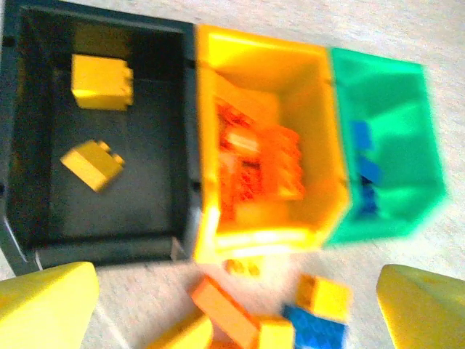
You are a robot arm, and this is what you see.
1. How far ahead of the fingertips, along the approach axis, is the green bin @ (395, 218) (centimetres)? Number only.
17.7
2. Relative to where the hand is now, is the yellow bin @ (261, 240) left or right?
right
3. If the hand keeps moving straight where it points, how far until the fingertips are level with the black bin @ (102, 251) (centimetres)? Number only.
8.3
4. Should you shift left or right to be lined up with the black bin @ (102, 251)?
left
